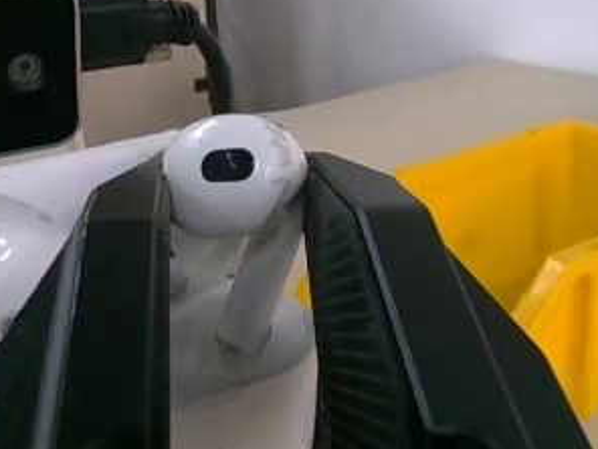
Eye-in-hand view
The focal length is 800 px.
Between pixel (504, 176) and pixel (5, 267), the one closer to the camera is pixel (5, 267).
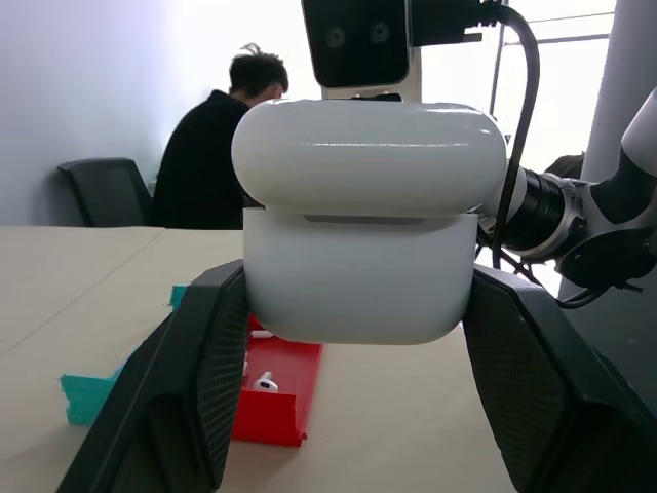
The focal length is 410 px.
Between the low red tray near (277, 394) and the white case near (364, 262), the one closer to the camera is the white case.
